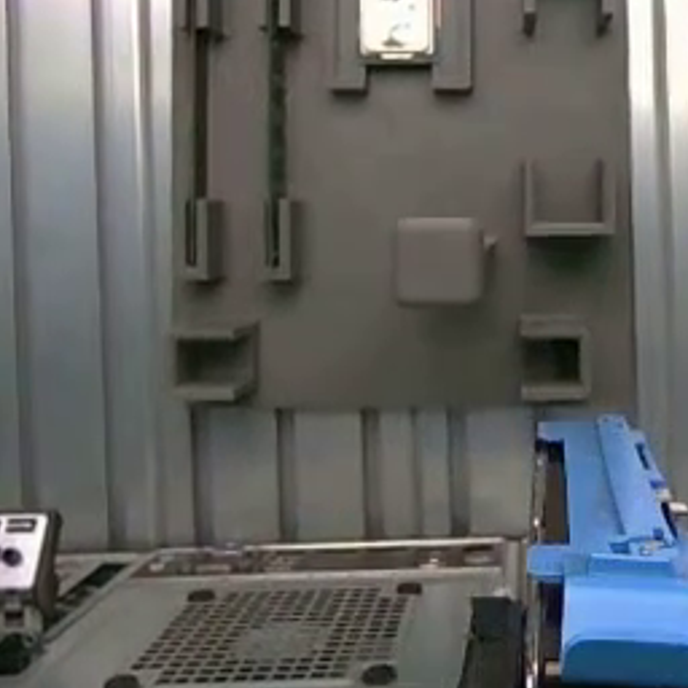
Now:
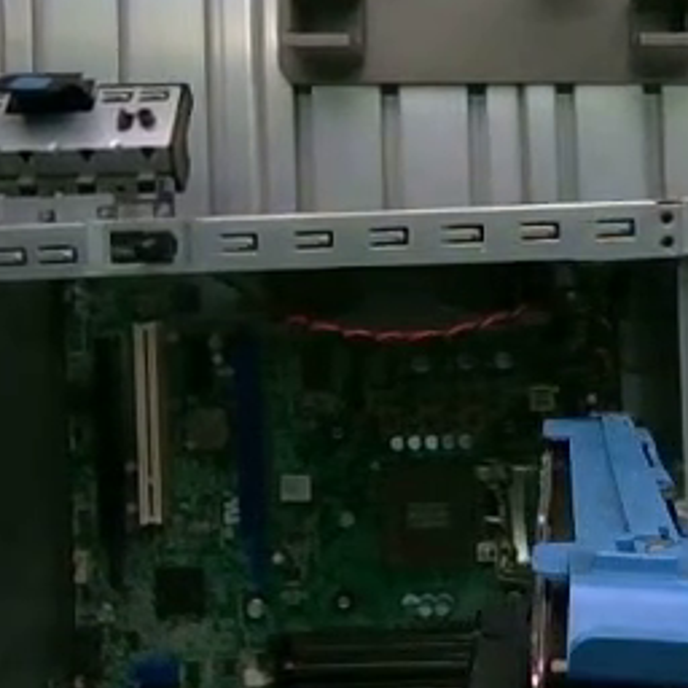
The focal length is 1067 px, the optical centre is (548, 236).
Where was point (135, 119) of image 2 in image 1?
[1, 557]
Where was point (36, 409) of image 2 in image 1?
out of view
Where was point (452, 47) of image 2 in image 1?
[343, 377]
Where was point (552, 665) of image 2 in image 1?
on the gripper
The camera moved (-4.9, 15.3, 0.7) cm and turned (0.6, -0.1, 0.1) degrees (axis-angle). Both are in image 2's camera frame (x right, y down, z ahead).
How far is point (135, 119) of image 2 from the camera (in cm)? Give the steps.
In image 1: (1, 557)
Lens distortion: small
Corrected for the turn = (1, 557) rotated by (-0.6, 0.1, -0.1) degrees = (2, 570)
Shift in y = 570 - 119 = 451 px
Pixels from centre = 570 - 236 = 334 px
Depth = (focal length * move down - pixels from centre * move ahead) / shift = (1067 * 15.3 - 334 * 0.7) / 451 = (16325.1 - 233.8) / 451 = 16091.3 / 451 = 35.7 cm
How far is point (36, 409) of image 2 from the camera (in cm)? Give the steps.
In image 1: out of view, so can't triangulate
Depth by eye ≈ 43.7 cm
